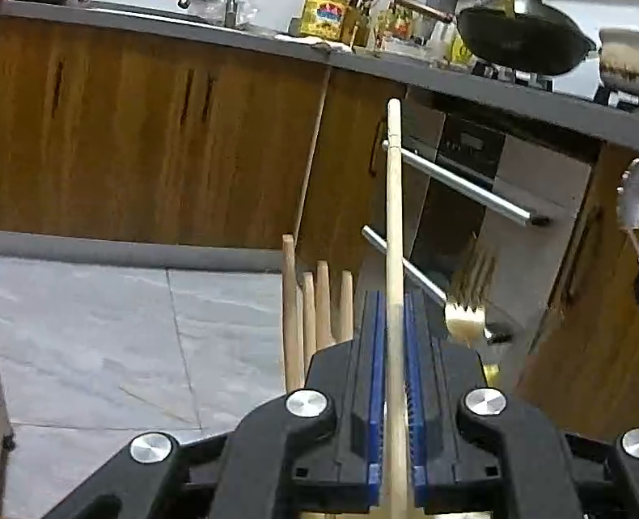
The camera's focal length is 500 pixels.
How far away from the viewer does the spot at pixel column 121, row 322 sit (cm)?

approximately 130.1 centimetres

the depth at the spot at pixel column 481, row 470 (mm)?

approximately 71 millimetres

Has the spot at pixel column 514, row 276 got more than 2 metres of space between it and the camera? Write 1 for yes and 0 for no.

0

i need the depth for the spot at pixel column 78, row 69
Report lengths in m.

approximately 1.240 metres

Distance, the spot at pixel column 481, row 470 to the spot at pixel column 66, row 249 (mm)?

approximately 1630 millimetres

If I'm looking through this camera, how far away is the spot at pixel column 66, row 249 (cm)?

approximately 146.6 centimetres

